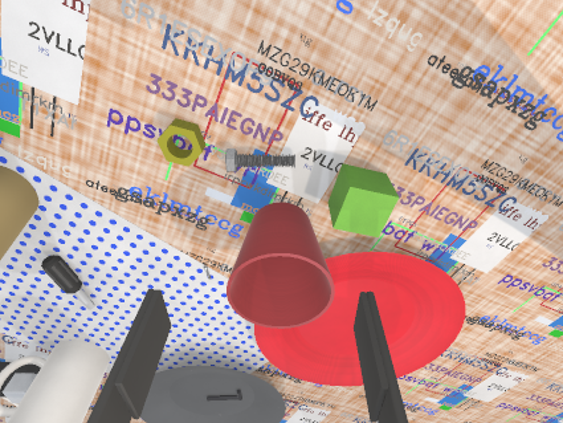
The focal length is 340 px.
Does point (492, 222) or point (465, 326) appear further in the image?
point (465, 326)

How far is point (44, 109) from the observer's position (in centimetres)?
28.2

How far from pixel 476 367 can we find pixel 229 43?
53.5cm

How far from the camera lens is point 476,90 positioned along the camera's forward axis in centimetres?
27.2

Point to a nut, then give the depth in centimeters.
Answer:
[174, 149], 29.3 centimeters

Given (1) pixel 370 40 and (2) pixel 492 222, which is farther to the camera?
(2) pixel 492 222

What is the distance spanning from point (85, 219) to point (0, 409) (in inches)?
9.73

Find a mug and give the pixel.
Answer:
(52, 395)

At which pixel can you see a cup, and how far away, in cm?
(280, 279), 33.1 cm

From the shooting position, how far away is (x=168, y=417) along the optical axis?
0.541 metres

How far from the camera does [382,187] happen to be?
28.5 centimetres

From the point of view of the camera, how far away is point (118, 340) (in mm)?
450

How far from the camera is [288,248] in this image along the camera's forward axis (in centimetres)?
25.3

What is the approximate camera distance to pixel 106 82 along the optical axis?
0.271 m

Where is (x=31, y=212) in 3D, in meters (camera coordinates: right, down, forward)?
(-0.231, 0.002, 0.317)

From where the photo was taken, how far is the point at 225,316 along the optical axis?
0.423m

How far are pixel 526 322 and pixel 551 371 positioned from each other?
14.4 centimetres

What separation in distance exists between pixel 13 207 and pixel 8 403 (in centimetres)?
45.7

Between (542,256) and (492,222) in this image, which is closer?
(492,222)

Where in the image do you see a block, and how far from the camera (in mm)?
[362, 200], 279 mm

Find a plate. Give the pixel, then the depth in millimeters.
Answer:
(406, 312), 412 millimeters

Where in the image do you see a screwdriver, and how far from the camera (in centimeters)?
(65, 279), 36.3 centimeters

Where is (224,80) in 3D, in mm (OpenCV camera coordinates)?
(-44, -102, 269)
